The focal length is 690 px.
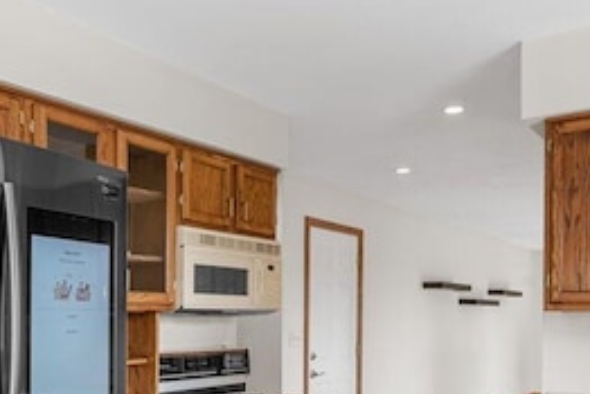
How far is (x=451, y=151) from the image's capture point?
185 inches

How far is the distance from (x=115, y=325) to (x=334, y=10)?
141 centimetres

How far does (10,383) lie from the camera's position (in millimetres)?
1616

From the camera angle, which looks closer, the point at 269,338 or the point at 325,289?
the point at 269,338

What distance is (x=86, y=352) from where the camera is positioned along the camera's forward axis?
189 cm

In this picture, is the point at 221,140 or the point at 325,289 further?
the point at 325,289

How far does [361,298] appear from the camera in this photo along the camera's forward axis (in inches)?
238

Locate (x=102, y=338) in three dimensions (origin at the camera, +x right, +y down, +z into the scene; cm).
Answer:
(-57, 42, 196)

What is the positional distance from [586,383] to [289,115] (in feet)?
6.81

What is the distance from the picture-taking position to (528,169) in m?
5.18

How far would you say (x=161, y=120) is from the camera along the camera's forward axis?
3111 mm

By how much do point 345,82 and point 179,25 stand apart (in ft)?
3.06

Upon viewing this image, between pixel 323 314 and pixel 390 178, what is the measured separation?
47.2 inches

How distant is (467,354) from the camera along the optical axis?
26.7 ft

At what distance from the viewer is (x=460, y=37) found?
2.92 m

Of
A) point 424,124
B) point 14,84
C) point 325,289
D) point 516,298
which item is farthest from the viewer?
point 516,298

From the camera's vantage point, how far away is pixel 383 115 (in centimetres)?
394

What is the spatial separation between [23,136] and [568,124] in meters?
2.12

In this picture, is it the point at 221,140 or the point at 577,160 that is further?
the point at 221,140

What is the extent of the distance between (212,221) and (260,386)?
1320mm

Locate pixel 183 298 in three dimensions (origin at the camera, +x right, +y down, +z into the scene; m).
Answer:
(-0.51, 0.47, 3.11)

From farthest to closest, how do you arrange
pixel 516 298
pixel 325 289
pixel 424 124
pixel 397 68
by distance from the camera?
1. pixel 516 298
2. pixel 325 289
3. pixel 424 124
4. pixel 397 68

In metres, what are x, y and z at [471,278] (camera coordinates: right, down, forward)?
(2.16, 1.02, 8.49)
